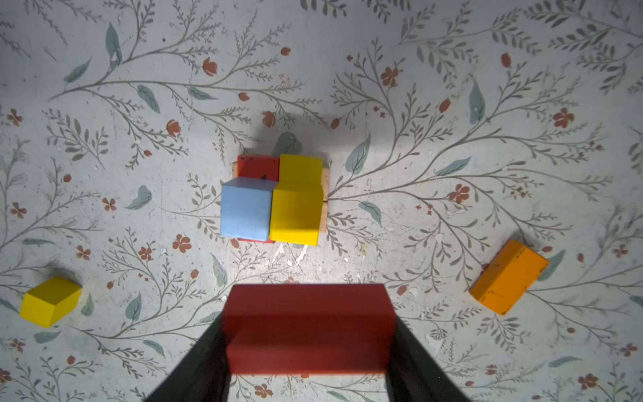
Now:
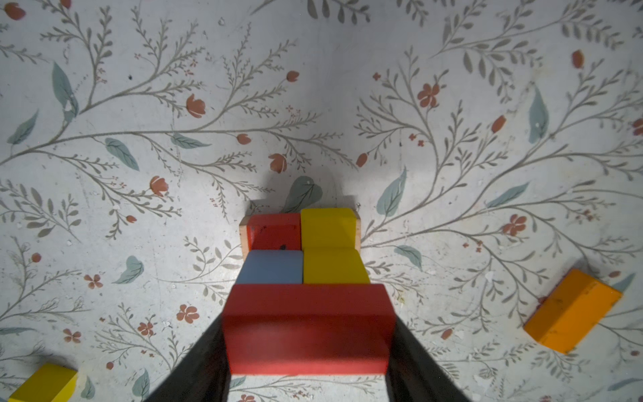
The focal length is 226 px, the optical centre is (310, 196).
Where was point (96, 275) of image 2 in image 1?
[112, 199]
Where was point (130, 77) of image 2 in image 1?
[163, 40]
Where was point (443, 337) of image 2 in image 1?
[399, 292]
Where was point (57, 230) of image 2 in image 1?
[87, 156]
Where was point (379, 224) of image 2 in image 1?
[346, 180]
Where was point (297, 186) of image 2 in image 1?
[282, 140]
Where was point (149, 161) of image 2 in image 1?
[168, 107]
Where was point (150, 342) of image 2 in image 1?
[147, 266]
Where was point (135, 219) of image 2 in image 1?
[150, 154]
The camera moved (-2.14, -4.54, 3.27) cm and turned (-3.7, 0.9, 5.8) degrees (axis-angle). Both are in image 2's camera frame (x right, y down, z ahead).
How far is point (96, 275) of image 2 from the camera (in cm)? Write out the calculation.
Same point in image 1: (112, 199)
Lens distortion: small
With the camera's turn undone = (112, 199) rotated by (3.7, -0.9, -5.8) degrees = (107, 205)
Shift in y = 205 - 275 = -70 px
Pixels from centre = 205 - 196 = 9 px
Depth = (focal length * move down - pixels from centre * move ahead) / shift = (226 * (-4.54) - 9 * 3.27) / (-70) = (-1026.04 - 29.43) / (-70) = -1055.47 / (-70) = 15.1 cm
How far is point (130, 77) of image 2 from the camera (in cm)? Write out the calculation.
Same point in image 1: (163, 40)
Lens distortion: small, but non-square pixels can throw off triangulation
Depth by eye ≈ 12.6 cm
